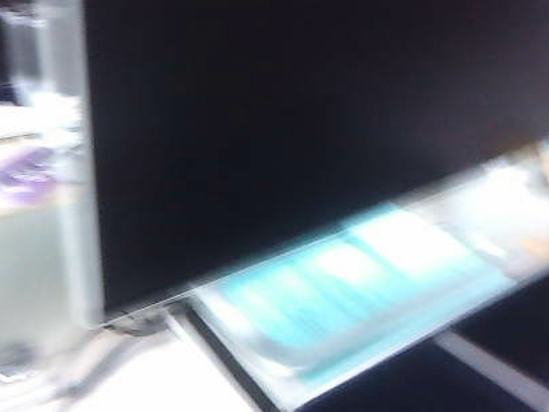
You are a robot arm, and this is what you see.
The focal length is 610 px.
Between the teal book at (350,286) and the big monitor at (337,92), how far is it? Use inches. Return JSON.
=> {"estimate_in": 7.5}
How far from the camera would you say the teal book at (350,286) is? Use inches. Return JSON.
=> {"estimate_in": 21.3}
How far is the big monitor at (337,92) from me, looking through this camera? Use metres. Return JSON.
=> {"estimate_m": 0.425}
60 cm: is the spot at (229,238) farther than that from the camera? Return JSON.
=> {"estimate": false}
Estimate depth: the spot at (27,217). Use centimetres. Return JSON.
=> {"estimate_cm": 48.0}
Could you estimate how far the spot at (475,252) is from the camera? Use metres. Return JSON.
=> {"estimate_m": 0.603}
